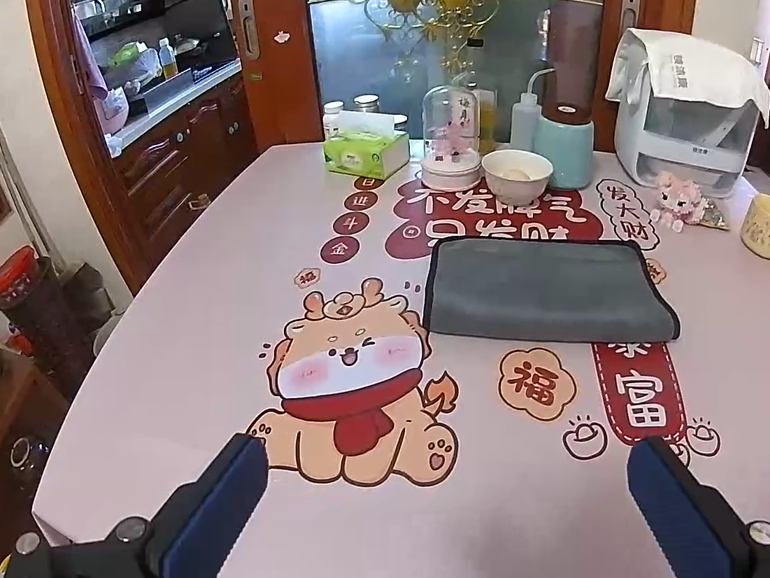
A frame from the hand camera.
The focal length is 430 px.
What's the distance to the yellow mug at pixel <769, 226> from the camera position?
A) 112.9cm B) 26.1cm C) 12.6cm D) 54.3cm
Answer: D) 54.3cm
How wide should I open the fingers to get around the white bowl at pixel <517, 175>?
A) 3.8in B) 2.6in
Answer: A) 3.8in
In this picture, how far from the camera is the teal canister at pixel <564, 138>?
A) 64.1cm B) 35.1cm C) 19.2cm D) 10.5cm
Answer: A) 64.1cm
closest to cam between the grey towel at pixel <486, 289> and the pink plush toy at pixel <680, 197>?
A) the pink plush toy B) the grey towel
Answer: B) the grey towel
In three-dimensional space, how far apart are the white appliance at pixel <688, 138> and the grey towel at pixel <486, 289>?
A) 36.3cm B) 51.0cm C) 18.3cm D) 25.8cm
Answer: B) 51.0cm
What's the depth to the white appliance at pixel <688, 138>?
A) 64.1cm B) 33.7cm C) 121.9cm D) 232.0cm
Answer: A) 64.1cm
